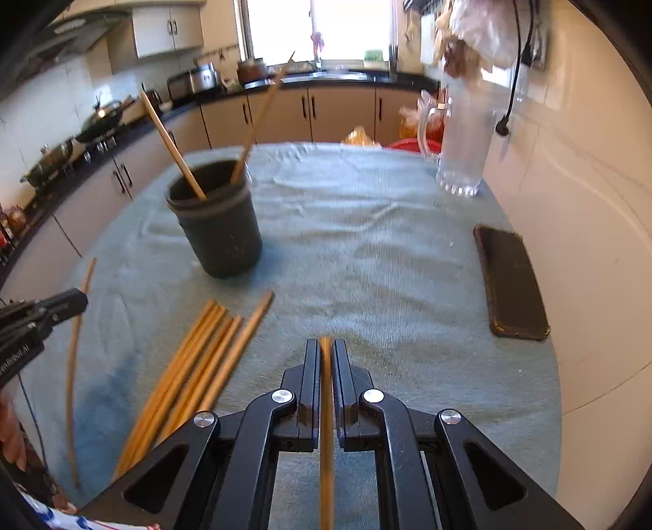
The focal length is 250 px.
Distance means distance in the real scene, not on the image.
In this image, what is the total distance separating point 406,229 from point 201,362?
266mm

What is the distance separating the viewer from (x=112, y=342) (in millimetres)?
202

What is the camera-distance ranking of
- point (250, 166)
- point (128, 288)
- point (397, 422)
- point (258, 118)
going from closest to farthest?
point (397, 422) → point (258, 118) → point (128, 288) → point (250, 166)

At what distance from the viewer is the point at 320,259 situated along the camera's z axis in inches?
10.35

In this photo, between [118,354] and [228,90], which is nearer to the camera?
[118,354]

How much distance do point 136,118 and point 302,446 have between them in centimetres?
209.8

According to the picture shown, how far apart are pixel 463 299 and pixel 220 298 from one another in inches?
9.62

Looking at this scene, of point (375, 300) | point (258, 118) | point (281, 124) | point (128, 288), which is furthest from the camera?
point (281, 124)

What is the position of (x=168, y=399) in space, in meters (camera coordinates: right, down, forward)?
(-0.128, 0.098, 0.163)

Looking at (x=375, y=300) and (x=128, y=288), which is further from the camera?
(x=128, y=288)

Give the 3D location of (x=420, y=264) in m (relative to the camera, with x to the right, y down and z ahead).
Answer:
(0.106, -0.019, 0.253)

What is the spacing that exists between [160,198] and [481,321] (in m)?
0.531

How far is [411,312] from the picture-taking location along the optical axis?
218 millimetres

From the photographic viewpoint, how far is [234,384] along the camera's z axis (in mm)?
182

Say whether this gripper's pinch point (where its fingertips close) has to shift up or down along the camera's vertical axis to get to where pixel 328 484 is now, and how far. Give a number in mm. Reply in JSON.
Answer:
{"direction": "down", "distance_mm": 54}

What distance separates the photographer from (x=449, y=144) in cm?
31.1

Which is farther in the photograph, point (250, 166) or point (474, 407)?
point (250, 166)

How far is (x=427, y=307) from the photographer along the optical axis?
22.0cm

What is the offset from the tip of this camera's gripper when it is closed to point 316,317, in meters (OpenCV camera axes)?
(-0.005, -0.005, 0.090)

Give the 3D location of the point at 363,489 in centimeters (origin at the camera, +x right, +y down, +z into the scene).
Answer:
(2.9, 14.2, 12.6)

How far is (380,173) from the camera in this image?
15.08 inches

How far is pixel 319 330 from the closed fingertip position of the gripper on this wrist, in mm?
83

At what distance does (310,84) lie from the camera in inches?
40.85

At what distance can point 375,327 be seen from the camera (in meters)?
0.210

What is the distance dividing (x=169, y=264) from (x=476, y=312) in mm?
352

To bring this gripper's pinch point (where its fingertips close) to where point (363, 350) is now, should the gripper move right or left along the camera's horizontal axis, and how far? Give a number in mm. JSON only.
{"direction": "right", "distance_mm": 33}

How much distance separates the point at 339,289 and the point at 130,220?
403 mm
